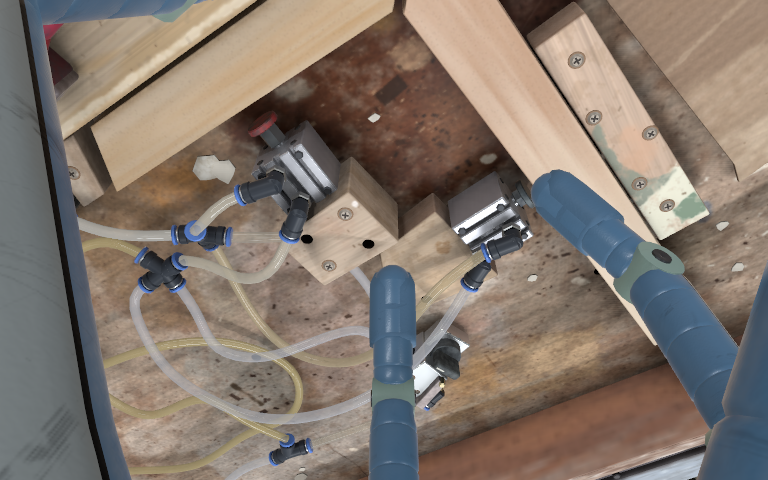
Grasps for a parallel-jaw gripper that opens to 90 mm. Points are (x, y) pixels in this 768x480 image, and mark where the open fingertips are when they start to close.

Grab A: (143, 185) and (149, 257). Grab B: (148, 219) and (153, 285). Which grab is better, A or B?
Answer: B

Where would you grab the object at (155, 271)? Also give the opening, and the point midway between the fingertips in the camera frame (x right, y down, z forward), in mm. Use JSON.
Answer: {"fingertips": [[130, 238], [206, 270]], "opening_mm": 65, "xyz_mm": [-177, 12, 502]}

